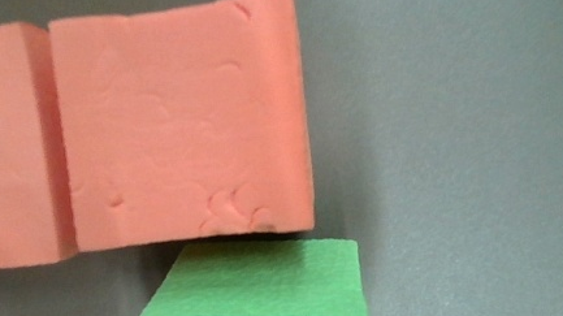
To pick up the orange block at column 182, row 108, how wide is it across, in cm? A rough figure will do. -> 6 cm
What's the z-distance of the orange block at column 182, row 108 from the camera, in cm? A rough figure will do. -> 12 cm
